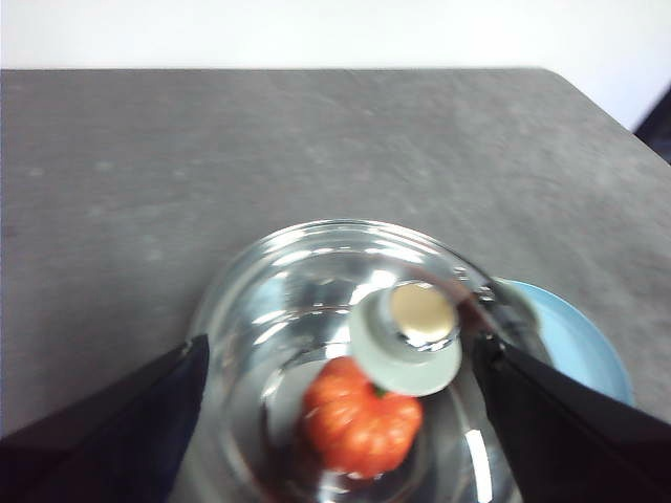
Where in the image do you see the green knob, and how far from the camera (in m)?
[409, 335], 0.250 m

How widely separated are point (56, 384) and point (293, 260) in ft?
0.692

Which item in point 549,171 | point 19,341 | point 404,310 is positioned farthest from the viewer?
point 549,171

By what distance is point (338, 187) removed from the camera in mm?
622

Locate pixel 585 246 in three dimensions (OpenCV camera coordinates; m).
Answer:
(0.341, -0.008, 0.673)

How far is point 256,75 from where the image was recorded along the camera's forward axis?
759 mm

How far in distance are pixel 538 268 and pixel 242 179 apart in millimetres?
392

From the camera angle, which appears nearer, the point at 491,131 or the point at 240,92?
the point at 240,92

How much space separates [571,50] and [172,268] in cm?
101.8

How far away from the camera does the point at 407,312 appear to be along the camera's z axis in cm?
26.0

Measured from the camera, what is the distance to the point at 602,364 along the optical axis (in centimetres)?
52.4

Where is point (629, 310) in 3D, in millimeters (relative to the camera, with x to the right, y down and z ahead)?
(363, 74, 607)

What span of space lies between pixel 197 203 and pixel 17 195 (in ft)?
0.572

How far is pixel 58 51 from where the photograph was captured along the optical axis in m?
0.622

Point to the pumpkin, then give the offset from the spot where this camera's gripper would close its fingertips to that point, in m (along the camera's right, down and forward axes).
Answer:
(356, 424), offset (0.009, 0.080, 0.163)

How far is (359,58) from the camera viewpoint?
84.7cm

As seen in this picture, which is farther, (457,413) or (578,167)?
(578,167)

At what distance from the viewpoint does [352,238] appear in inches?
14.63

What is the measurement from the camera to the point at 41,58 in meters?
0.618
